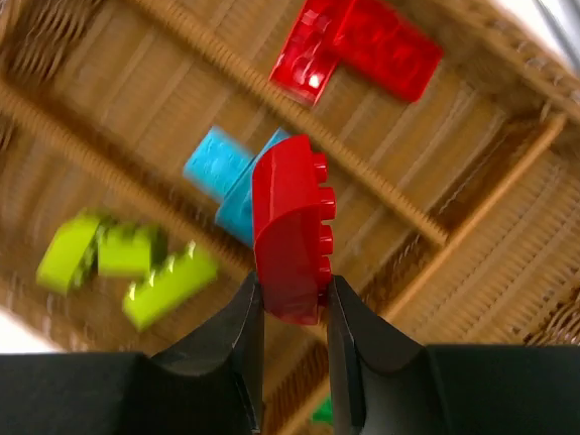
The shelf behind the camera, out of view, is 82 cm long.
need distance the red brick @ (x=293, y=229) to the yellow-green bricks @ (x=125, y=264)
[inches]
6.6
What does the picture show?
A dark gripper holds a red toy brick above a divided woven tray containing red, blue and green bricks.
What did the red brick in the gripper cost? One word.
Unknown
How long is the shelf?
The shelf is 82 cm long.
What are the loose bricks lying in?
They are lying in a brown woven tray with dividers.
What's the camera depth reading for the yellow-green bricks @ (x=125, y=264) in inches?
9.6
